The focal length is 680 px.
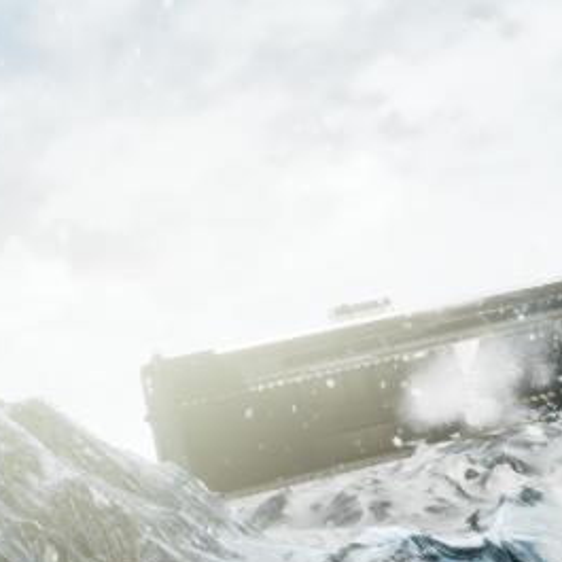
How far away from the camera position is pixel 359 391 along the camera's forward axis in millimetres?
21732

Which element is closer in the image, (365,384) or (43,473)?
(43,473)

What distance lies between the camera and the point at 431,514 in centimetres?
1430

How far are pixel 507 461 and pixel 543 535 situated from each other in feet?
34.4

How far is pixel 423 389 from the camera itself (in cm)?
2256

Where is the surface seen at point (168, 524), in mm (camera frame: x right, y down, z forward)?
(-1268, 2697, 7323)

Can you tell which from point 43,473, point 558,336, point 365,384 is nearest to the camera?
point 43,473

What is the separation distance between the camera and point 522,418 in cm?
2318

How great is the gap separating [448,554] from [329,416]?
1402 centimetres

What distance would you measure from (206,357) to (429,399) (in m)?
7.22

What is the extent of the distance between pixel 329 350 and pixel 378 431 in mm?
6433

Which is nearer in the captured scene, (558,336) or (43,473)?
(43,473)

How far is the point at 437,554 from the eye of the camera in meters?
7.29

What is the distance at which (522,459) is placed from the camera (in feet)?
56.6

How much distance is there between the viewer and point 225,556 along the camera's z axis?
7312 mm

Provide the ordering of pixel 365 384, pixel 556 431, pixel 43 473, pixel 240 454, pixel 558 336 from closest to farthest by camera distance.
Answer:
pixel 43 473, pixel 556 431, pixel 240 454, pixel 365 384, pixel 558 336

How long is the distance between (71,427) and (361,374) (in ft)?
43.9

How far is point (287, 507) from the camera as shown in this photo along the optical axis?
613 inches

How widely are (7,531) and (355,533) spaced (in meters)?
8.32

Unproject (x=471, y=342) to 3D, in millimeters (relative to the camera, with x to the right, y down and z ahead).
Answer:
(5566, 1959, 22579)

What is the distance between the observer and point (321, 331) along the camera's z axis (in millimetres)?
25264

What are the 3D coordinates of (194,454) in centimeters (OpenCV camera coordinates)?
(-267, 516, 1978)

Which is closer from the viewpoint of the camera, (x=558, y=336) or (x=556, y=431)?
(x=556, y=431)
